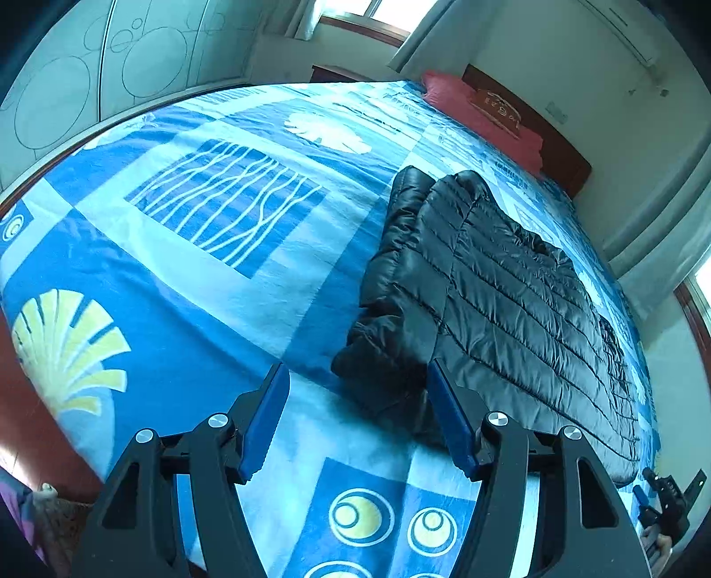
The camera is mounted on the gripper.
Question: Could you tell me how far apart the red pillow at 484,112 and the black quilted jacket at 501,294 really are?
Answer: The red pillow at 484,112 and the black quilted jacket at 501,294 are 1469 millimeters apart.

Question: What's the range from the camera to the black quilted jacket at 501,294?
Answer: From the look of it, the black quilted jacket at 501,294 is 194 millimeters from the camera.

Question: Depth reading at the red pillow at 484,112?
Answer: From the look of it, the red pillow at 484,112 is 1105 millimeters from the camera.

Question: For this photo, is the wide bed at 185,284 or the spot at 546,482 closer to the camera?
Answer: Looking at the wide bed at 185,284 and the spot at 546,482, what sits nearer the lens is the spot at 546,482.

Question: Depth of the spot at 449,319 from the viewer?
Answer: In camera coordinates, the spot at 449,319 has a depth of 158 millimeters.

